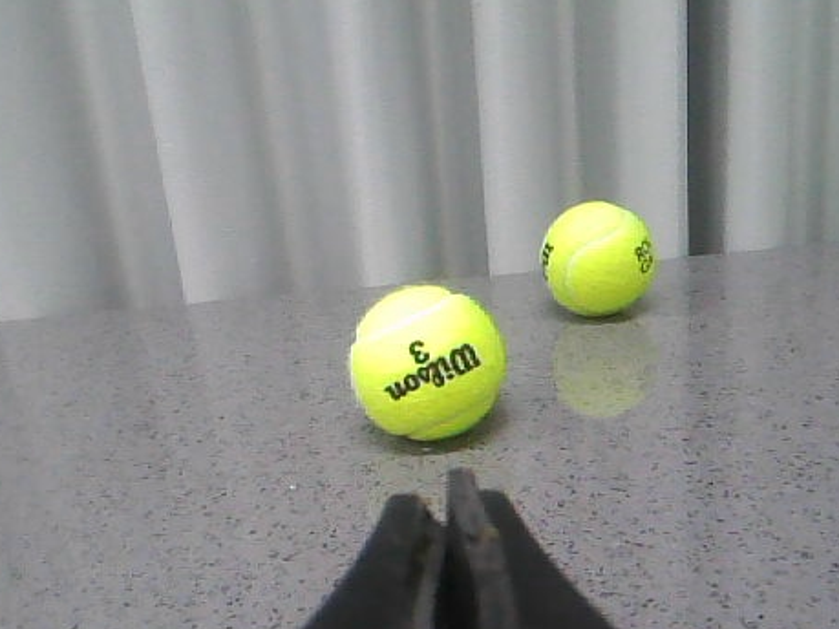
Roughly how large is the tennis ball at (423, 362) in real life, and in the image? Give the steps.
Physical size ≈ 6.7 cm
Edges: (350, 362), (505, 362)
Size in the image = 505 - 350 = 155 px
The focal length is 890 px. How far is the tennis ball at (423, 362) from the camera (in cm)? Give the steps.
Depth = focal length · physical size / size in the image = 890 · 6.7 / 155 = 38.5 cm
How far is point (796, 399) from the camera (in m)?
0.403
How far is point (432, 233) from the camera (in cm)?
68.1
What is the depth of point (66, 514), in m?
0.368
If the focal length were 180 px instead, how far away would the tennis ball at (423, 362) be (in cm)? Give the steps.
Depth = focal length · physical size / size in the image = 180 · 6.7 / 155 = 7.8 cm
